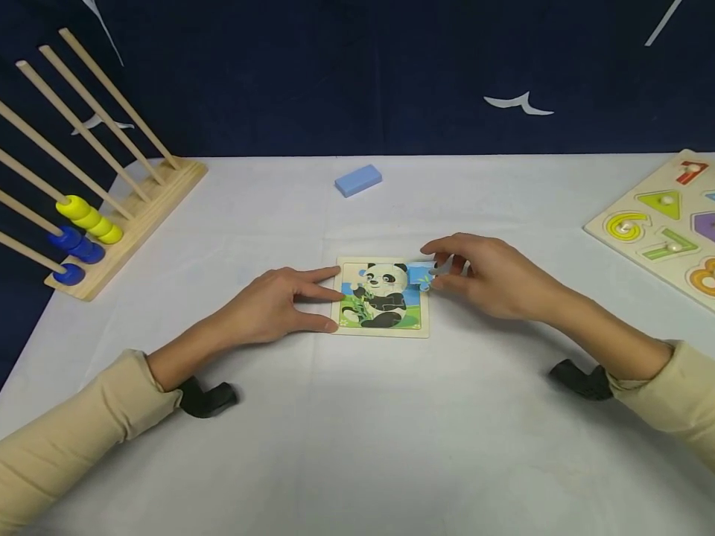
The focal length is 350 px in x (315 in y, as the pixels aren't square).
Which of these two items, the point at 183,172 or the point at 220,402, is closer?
the point at 220,402

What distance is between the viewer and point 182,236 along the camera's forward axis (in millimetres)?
467

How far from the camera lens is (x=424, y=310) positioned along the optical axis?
0.401 m

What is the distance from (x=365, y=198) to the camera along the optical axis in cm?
48.9

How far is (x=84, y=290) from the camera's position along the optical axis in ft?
1.399

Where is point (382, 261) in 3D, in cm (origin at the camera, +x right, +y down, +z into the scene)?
(3.1, -0.9, 43.7)

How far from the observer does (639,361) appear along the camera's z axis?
261 mm

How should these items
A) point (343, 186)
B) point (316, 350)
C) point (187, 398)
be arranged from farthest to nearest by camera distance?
point (343, 186) → point (316, 350) → point (187, 398)

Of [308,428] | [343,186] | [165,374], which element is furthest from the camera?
[343,186]

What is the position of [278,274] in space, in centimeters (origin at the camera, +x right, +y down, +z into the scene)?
(-8.0, 0.7, 35.9)

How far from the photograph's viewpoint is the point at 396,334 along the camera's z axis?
39.1 cm

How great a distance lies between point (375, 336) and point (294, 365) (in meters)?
0.094

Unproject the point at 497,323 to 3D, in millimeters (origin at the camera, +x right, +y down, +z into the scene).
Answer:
(151, 67, 389)

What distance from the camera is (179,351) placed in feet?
0.984

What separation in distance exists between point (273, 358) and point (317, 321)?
0.067m

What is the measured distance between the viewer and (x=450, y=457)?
33.1 cm

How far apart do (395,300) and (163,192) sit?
0.373 metres

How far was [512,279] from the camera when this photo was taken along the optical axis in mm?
300

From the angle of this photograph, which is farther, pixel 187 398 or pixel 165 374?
pixel 187 398

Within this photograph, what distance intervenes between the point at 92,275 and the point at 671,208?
2.389ft

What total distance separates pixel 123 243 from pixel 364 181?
0.335 m

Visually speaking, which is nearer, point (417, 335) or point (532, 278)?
point (532, 278)

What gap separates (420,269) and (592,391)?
0.641ft
